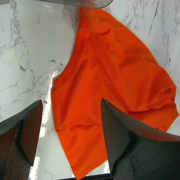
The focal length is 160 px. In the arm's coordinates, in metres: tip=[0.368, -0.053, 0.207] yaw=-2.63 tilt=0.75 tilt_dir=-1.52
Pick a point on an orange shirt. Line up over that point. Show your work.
Orange shirt: pixel (71, 120)
Going straight down, the gripper lands at: (35, 73)
Gap right in the picture ≈ 0.068 m
Gap up in the picture ≈ -0.102 m
Picture right, in the arm's axes = (cos(yaw), sin(yaw)) = (cos(-2.63), sin(-2.63)) = (-0.872, -0.490)
Picture up, in the arm's axes = (-sin(yaw), cos(yaw)) = (0.490, -0.872)
Move = gap right · picture right + gap up · picture up = 0.068 · (-0.872, -0.490) + (-0.102) · (0.490, -0.872) = (-0.109, 0.056) m
Goal = tip + move = (0.368, -0.053) + (-0.109, 0.056) = (0.259, 0.003) m
Length of the move = √((-0.109)² + 0.056²) = 0.123 m
Lined up already (within 0.02 m)? 0.123 ≥ 0.02, so no
